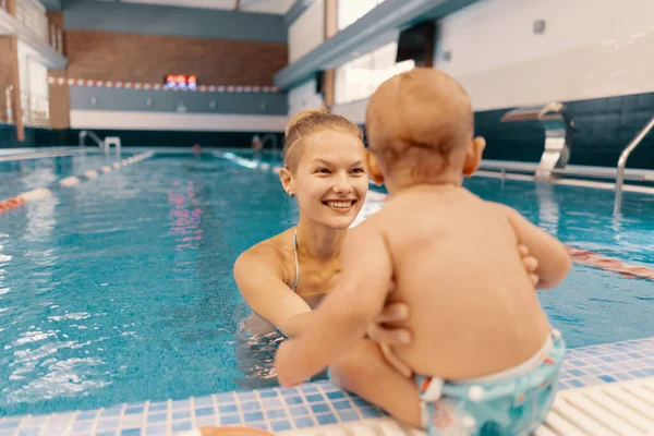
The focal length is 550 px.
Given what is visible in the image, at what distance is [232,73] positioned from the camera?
26625 millimetres

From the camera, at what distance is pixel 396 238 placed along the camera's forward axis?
1.05 m

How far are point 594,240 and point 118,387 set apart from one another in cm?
403

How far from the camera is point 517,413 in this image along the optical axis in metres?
1.10

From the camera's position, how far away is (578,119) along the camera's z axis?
367 inches

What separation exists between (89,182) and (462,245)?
31.3 ft

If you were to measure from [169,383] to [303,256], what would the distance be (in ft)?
2.41

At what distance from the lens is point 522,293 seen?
110cm

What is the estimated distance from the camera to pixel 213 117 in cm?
2658

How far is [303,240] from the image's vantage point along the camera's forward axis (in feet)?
7.64

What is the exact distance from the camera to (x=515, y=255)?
1.12m

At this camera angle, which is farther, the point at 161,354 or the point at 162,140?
the point at 162,140

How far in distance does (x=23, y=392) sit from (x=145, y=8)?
26.3m

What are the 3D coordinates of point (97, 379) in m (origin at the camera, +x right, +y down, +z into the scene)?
(-0.87, 0.61, 2.08)

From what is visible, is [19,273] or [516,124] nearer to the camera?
[19,273]

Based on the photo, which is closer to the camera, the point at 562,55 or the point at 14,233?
the point at 14,233

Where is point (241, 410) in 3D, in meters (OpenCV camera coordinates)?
(-0.22, 0.49, 1.41)

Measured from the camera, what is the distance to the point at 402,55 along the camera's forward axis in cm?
1408

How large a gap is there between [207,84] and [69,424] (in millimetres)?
26358

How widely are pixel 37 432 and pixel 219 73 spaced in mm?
26535

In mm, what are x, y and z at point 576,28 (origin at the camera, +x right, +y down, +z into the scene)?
(4127, -3134, 9117)

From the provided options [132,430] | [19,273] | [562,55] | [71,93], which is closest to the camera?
[132,430]

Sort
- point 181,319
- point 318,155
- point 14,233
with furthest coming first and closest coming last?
point 14,233
point 181,319
point 318,155
